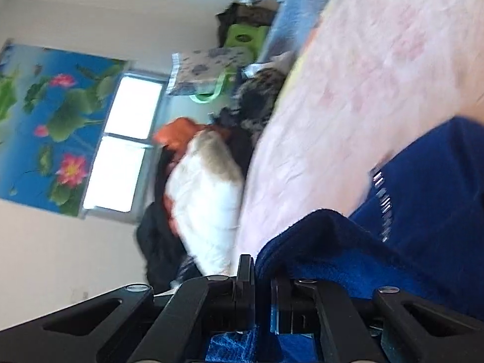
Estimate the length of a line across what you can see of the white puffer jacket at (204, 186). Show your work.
Real span ≈ 35.2 cm
Endpoints: (194, 263), (212, 131)
Span in pixels = √((212 - 194)² + (263 - 131)²) = 133 px
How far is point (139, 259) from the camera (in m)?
2.16
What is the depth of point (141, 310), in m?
0.08
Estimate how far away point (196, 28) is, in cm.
280.1
